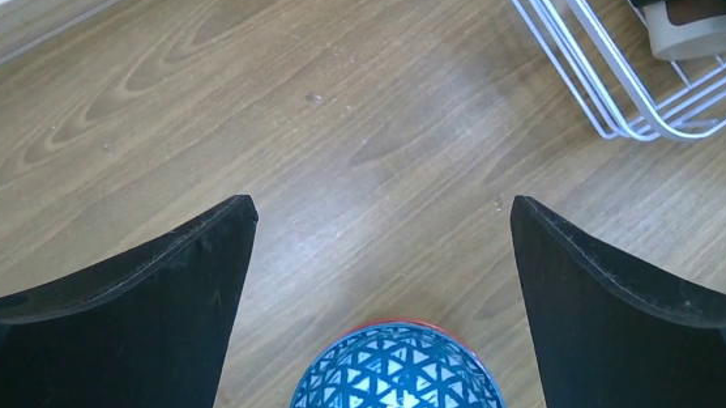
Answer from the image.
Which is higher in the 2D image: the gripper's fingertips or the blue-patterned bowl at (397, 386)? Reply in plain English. In the 2D image, the gripper's fingertips appear higher than the blue-patterned bowl at (397, 386).
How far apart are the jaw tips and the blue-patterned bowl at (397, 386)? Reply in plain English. Distance from the fingertips to the blue-patterned bowl at (397, 386): 139 millimetres.
